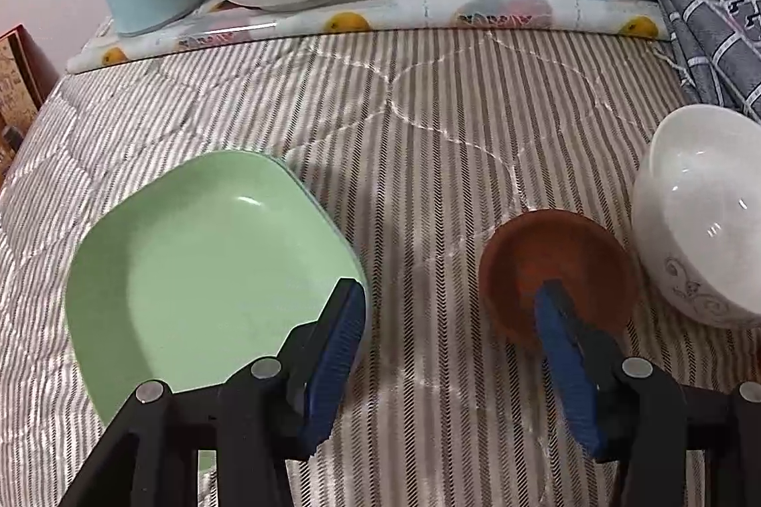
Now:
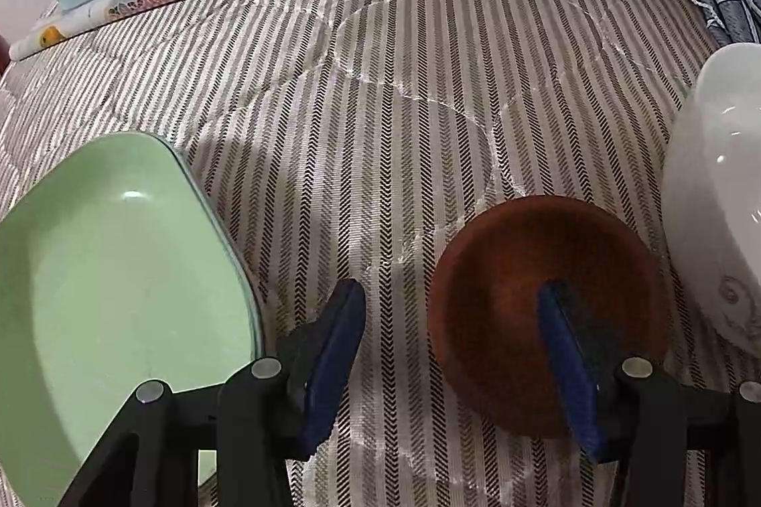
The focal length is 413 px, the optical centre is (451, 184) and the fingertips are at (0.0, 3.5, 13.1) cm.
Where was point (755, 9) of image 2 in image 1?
[719, 70]
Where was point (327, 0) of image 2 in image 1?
[382, 57]
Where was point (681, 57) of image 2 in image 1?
[656, 111]
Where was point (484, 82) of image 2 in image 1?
[506, 130]
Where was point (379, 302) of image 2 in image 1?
[435, 285]
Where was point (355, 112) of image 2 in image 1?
[412, 150]
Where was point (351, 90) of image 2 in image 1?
[408, 132]
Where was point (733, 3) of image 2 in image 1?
[702, 66]
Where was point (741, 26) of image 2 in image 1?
[707, 85]
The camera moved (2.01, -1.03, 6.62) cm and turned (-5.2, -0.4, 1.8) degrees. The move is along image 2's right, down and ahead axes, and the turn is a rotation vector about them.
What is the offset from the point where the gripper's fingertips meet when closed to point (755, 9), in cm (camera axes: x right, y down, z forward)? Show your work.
Same point in image 1: (719, 70)
Lens distortion: too large to triangulate
Depth ≈ 17.9 cm
Right of the camera ≈ 18.2 cm
Down from the camera ≈ -10.5 cm
Offset = (right, down, depth) - fingertips = (18.2, -10.5, 17.9) - (0.0, 3.5, 13.1) = (18.2, -14.0, 4.8) cm
Would closing now pinch that exact spot? no
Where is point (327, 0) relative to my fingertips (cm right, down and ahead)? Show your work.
Same point in image 1: (382, 57)
Lens distortion: too large to triangulate
Depth ≈ 22.0 cm
Right of the camera ≈ -7.3 cm
Down from the camera ≈ -11.0 cm
Offset = (right, down, depth) - fingertips = (-7.3, -11.0, 22.0) - (0.0, 3.5, 13.1) = (-7.3, -14.5, 8.9) cm
Would closing now pinch that exact spot? no
